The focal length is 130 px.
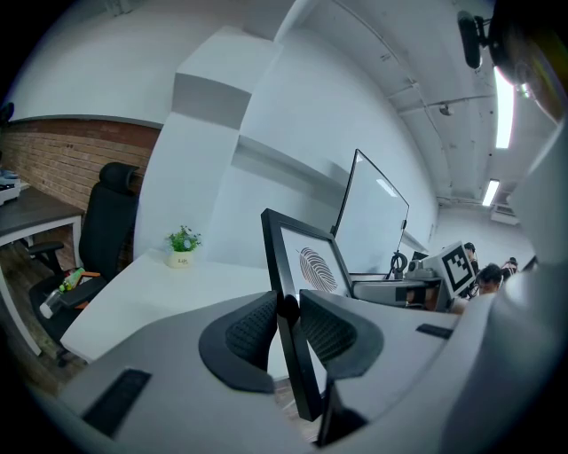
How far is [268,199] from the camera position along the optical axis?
36.65 inches

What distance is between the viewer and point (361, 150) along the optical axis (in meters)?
1.053

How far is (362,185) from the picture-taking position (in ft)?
2.892

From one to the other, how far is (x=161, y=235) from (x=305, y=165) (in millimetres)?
941

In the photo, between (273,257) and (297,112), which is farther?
(297,112)

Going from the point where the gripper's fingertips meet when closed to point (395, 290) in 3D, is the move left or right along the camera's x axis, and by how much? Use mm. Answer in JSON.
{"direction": "right", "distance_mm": 139}

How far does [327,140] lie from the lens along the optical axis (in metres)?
0.885

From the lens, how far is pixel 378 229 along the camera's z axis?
1067 mm

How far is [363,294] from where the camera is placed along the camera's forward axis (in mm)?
164

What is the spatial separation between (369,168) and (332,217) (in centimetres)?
52.7

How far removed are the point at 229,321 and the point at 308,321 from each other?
65 millimetres

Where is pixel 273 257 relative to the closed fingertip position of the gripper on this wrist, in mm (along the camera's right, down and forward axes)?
(-19, -22, 18)

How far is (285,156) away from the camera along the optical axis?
0.803 m

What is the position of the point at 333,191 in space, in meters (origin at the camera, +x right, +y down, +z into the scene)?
(0.428, -0.315, 1.146)

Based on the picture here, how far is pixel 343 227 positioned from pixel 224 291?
787mm

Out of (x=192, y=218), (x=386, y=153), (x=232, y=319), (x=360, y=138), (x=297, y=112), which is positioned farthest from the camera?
(x=386, y=153)

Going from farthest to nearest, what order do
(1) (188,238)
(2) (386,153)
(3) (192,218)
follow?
(2) (386,153), (3) (192,218), (1) (188,238)

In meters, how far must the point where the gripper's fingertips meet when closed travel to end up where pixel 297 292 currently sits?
0.015

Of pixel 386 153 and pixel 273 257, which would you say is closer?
pixel 273 257

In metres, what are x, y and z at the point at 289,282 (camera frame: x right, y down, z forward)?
(0.004, 0.053, 0.120)

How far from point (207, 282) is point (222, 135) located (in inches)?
28.20

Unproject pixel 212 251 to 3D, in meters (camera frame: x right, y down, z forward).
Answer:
(-0.493, 0.172, 0.832)

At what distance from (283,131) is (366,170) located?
2.148 ft

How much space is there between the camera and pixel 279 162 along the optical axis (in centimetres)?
91.2

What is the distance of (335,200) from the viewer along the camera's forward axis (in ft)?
3.863

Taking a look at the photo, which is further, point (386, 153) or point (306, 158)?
point (386, 153)

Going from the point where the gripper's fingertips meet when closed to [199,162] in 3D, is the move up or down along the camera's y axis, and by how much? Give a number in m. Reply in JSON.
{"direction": "up", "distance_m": 0.371}
